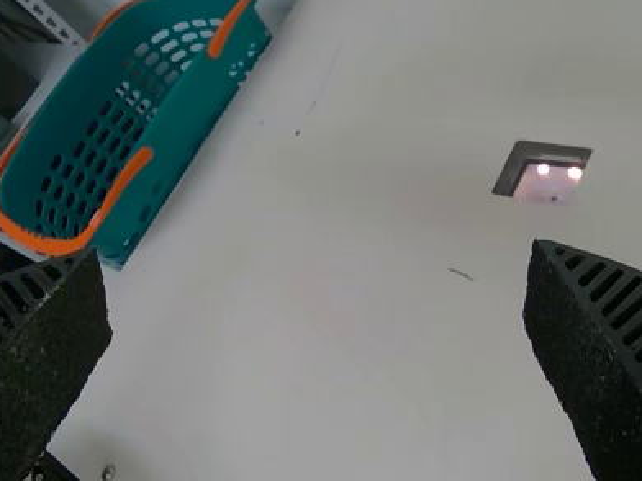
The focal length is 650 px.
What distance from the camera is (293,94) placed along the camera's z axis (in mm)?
679

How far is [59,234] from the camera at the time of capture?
0.850m

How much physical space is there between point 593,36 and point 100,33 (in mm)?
623

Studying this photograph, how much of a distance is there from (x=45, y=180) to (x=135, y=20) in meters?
0.244

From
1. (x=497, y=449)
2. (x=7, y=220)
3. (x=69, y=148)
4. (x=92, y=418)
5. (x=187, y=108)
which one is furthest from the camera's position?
(x=69, y=148)

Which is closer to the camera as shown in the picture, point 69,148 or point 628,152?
point 628,152

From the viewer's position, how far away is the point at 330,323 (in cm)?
50.3

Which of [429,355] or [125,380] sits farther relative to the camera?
[125,380]

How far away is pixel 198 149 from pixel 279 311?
259 mm

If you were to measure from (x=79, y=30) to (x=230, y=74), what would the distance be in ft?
2.907

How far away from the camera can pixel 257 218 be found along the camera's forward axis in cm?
61.0

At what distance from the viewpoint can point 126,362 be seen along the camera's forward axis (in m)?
0.604

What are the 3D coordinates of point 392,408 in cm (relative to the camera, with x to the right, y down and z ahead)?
(4.9, 11.6, 43.7)

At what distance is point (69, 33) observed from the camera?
1.231 m

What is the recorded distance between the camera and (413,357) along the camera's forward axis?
449mm

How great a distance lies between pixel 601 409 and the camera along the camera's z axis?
0.083 meters

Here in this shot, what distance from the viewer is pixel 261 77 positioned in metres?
0.726

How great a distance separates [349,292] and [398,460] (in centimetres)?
14.2

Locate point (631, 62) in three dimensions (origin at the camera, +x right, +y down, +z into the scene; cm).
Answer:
(23.4, -13.4, 47.7)

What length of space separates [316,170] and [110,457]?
0.311 metres

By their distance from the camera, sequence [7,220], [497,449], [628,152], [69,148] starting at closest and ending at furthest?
[497,449]
[628,152]
[7,220]
[69,148]

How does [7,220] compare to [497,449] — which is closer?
[497,449]

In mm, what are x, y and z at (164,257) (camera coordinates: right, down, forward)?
(-156, 18, 655)
